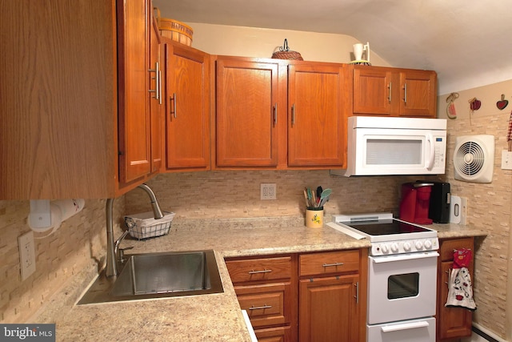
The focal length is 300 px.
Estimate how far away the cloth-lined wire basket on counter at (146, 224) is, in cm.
189.2
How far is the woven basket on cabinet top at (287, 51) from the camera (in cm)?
206.1
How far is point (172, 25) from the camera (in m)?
1.764
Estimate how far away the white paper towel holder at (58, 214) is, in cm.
84.3
